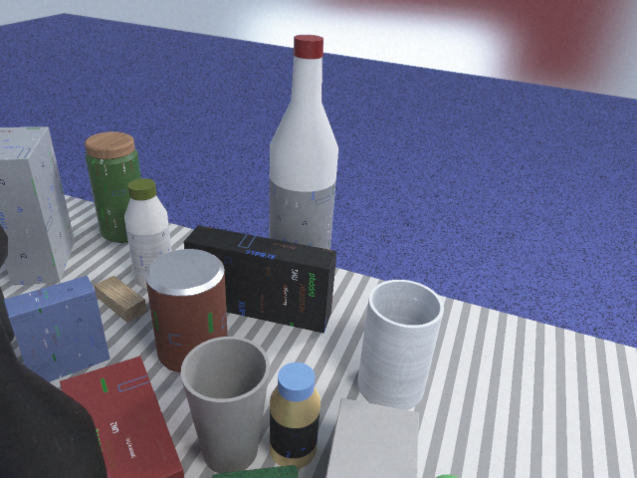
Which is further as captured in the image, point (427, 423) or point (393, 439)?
point (427, 423)

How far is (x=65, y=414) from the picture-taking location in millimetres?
243

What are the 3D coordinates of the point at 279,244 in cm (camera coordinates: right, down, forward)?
(-4.4, 0.6, 58.3)

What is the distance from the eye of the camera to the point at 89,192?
2.413 meters

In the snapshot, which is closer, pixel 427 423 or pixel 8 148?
pixel 427 423

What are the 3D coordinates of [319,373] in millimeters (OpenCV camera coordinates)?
(2, 141, 548)

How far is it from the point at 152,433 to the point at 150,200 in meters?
0.289

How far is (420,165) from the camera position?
2872 millimetres

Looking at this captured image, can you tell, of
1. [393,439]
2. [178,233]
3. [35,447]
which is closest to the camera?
[35,447]

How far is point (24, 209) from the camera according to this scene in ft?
1.936

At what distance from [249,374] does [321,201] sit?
0.216 meters

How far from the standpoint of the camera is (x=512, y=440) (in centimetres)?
49.2

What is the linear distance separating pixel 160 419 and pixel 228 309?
8.68 inches

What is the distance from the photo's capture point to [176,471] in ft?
1.209

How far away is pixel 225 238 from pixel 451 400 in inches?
11.60

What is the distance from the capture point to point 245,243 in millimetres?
581

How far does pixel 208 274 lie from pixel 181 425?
14.1cm

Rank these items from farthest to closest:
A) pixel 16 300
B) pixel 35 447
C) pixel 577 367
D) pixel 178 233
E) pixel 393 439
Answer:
pixel 178 233, pixel 577 367, pixel 16 300, pixel 393 439, pixel 35 447

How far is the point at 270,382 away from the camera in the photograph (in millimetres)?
534

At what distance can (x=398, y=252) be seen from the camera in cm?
214.0

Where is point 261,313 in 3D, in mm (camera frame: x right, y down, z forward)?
(-66, 86, 606)

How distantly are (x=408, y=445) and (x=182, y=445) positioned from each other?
0.202 m

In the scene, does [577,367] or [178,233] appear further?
[178,233]
